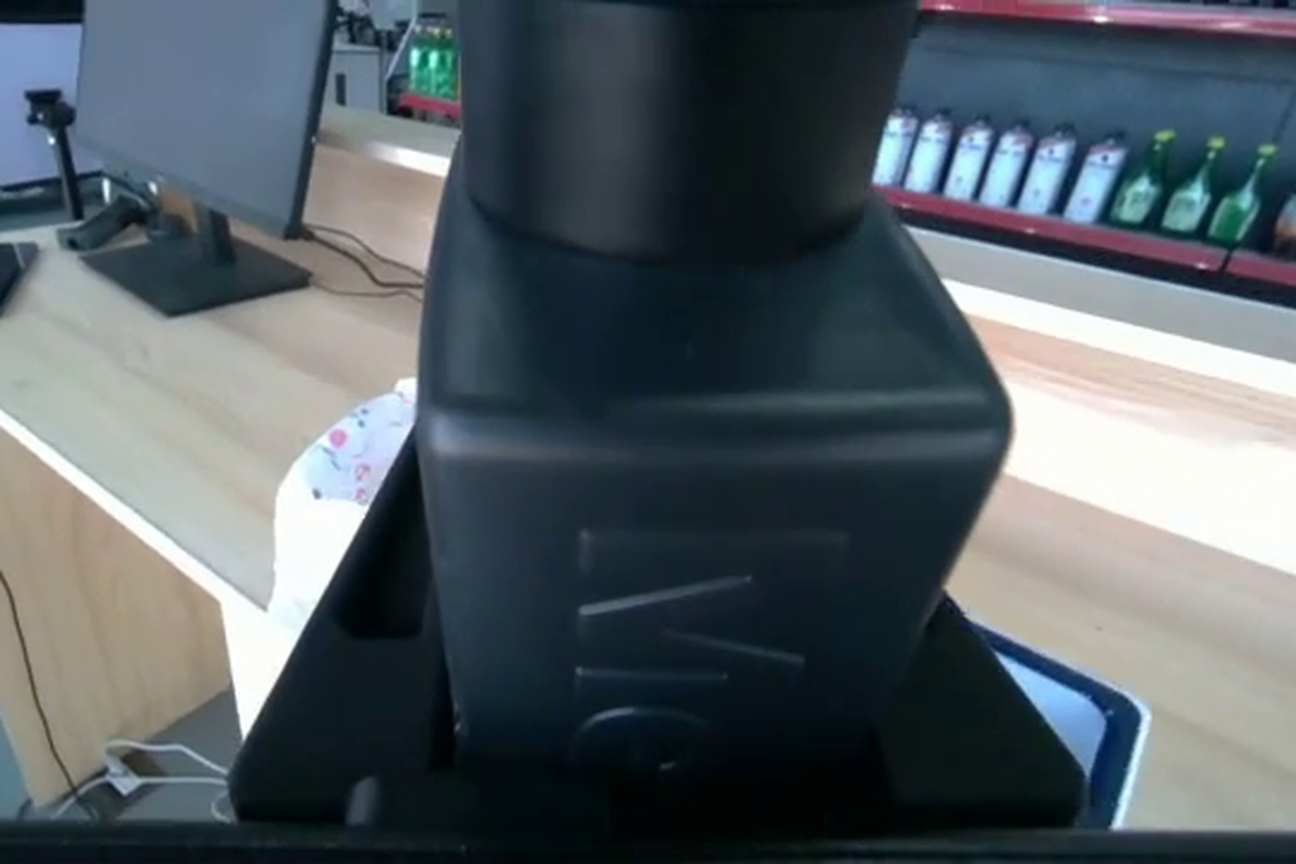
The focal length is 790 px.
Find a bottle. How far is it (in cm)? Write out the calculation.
Location: (1237, 212)
Edges: (1221, 242), (1269, 146)
Apparent span = sqrt((1269 - 1221)^2 + (242 - 146)^2) = 107 px
Actual span: about 22.1 cm
Distance = focal length * actual span / apparent span = 790 * 22.1 / 107 = 163.2 cm
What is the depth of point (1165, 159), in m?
1.739
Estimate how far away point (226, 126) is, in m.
0.754
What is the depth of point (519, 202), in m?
0.061
